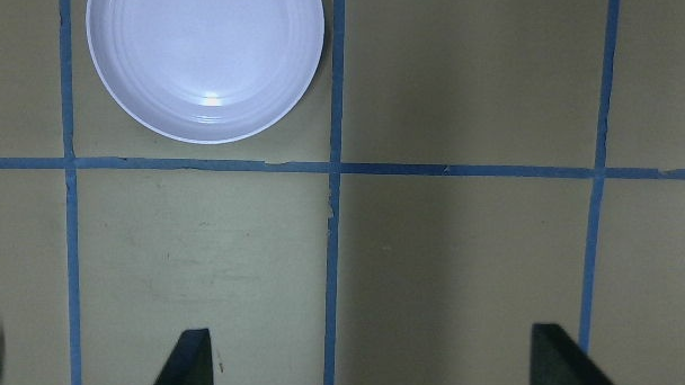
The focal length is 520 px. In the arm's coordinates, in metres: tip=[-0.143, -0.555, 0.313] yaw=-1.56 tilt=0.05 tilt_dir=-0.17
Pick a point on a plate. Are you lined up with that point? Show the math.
Plate: at (205, 18)
Spot straight below the gripper: (340, 191)
Offset right in the image ~ -0.116 m
Offset up in the image ~ 0.158 m
Image right, in the arm's axes = (cos(yaw), sin(yaw)) = (cos(-1.56), sin(-1.56)) = (0.011, -1.000)
Image up, in the arm's axes = (-sin(yaw), cos(yaw)) = (1.000, 0.011)
Move = offset right * image right + offset up * image up = -0.116 * (0.011, -1.000) + 0.158 * (1.000, 0.011) = (0.157, 0.118) m
Goal = tip + move = (-0.143, -0.555) + (0.157, 0.118) = (0.014, -0.437) m
Length of the move = sqrt(0.157**2 + 0.118**2) = 0.196 m
Lined up (within 0.02 m)? 0.196 >= 0.02, so no
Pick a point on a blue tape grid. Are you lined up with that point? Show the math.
Blue tape grid: at (336, 168)
Spot straight below the gripper: (340, 191)
Offset right in the image ~ -0.004 m
Offset up in the image ~ 0.022 m
Image right, in the arm's axes = (cos(yaw), sin(yaw)) = (cos(-1.56), sin(-1.56)) = (0.011, -1.000)
Image up, in the arm's axes = (-sin(yaw), cos(yaw)) = (1.000, 0.011)
Move = offset right * image right + offset up * image up = -0.004 * (0.011, -1.000) + 0.022 * (1.000, 0.011) = (0.022, 0.004) m
Goal = tip + move = (-0.143, -0.555) + (0.022, 0.004) = (-0.121, -0.551) m
Length of the move = sqrt(0.022**2 + 0.004**2) = 0.022 m
Lined up (within 0.02 m)? 0.022 >= 0.02, so no
